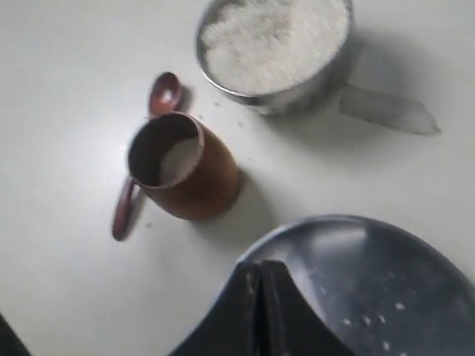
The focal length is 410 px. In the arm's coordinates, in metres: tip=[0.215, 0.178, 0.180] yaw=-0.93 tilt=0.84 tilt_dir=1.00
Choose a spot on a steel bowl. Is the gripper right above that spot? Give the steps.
Steel bowl: at (302, 94)
Going straight down, the gripper lands at: (358, 334)
Offset right in the picture ≈ -0.022 m
Offset up in the picture ≈ 0.174 m
Picture right, in the arm's axes = (cos(yaw), sin(yaw)) = (cos(-0.93), sin(-0.93)) = (0.598, -0.802)
Picture up, in the arm's axes = (-sin(yaw), cos(yaw)) = (0.802, 0.598)
Move = offset right × picture right + offset up × picture up = -0.022 × (0.598, -0.802) + 0.174 × (0.802, 0.598) = (0.126, 0.122) m
Goal = tip + move = (0.215, 0.178) + (0.126, 0.122) = (0.341, 0.300) m
Distance to move = √(0.126² + 0.122²) = 0.175 m
Lined up (within 0.02 m)? 0.175 ≥ 0.02, so no
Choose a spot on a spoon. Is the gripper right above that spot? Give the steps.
Spoon: at (164, 101)
Going straight down, the gripper lands at: (358, 334)
Offset right in the picture ≈ -0.186 m
Offset up in the picture ≈ 0.234 m
Picture right, in the arm's axes = (cos(yaw), sin(yaw)) = (cos(-0.93), sin(-0.93)) = (0.598, -0.802)
Picture up, in the arm's axes = (-sin(yaw), cos(yaw)) = (0.802, 0.598)
Move = offset right × picture right + offset up × picture up = -0.186 × (0.598, -0.802) + 0.234 × (0.802, 0.598) = (0.076, 0.289) m
Goal = tip + move = (0.215, 0.178) + (0.076, 0.289) = (0.291, 0.467) m
Distance to move = √(0.076² + 0.289²) = 0.299 m
Lined up (within 0.02 m)? 0.299 ≥ 0.02, so no
